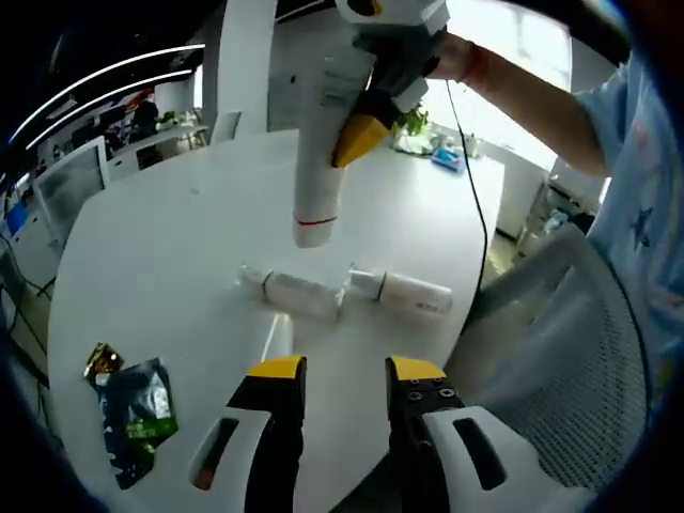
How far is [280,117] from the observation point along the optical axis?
9.828 ft

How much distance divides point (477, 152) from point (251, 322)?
168.2cm

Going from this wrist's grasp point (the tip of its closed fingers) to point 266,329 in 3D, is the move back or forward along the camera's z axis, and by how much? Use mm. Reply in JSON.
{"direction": "forward", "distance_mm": 44}

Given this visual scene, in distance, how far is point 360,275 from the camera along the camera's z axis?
0.832ft

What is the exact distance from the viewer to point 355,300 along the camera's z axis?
0.825ft

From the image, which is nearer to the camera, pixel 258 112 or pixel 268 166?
pixel 268 166

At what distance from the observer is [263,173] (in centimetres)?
54.0

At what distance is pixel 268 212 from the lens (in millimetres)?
384

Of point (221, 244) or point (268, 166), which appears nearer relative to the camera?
point (221, 244)

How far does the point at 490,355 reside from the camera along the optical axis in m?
0.196

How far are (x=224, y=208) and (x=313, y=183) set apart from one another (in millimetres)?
295

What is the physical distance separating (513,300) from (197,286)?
392mm

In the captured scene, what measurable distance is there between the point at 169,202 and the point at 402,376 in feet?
1.857

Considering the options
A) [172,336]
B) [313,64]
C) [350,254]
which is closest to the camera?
[313,64]

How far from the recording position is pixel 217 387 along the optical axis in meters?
0.153

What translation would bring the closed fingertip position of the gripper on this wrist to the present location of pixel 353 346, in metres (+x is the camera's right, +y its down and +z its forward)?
(0.009, 0.035, 0.081)

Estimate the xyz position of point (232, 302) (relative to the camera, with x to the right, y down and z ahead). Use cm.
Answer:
(-12.7, 5.1, 22.8)

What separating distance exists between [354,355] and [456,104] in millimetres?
2590

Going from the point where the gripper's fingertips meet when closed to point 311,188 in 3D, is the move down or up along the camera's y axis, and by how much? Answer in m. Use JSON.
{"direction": "up", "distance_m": 0.107}

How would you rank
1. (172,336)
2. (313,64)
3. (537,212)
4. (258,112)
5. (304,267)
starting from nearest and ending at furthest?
(313,64) < (172,336) < (304,267) < (537,212) < (258,112)

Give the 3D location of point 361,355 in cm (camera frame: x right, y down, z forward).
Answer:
(1.5, 9.2, 20.0)

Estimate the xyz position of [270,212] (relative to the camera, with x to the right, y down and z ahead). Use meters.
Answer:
(-0.134, -0.080, 0.385)

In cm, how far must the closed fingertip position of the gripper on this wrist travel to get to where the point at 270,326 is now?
7.5

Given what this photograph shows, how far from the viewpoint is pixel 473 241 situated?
383 mm

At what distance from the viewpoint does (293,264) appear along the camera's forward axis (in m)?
0.288

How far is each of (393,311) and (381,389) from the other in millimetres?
92
